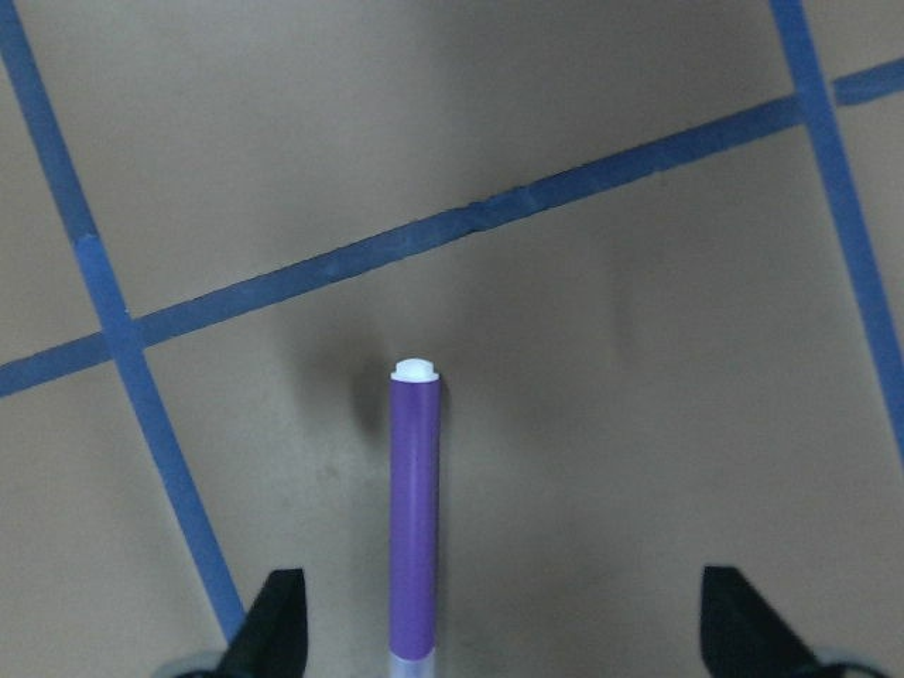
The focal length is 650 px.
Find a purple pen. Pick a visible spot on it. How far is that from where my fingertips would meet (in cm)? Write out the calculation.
Where the fingertips would meet: at (505, 576), depth ≈ 16.0 cm
Purple pen: at (415, 382), depth ≈ 20.7 cm
Forward = object depth − fingertip depth = 20.7 − 16.0 = 4.7 cm
Right of the fingertips ≈ -2.5 cm
Down from the fingertips ≈ -4.5 cm
Distance = √(forward² + right² + down²) = √(4.7² + (-2.5)² + (-4.5)²) = 7.0 cm
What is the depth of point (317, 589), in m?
0.22
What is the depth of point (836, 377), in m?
0.22
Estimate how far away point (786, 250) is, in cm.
21.3
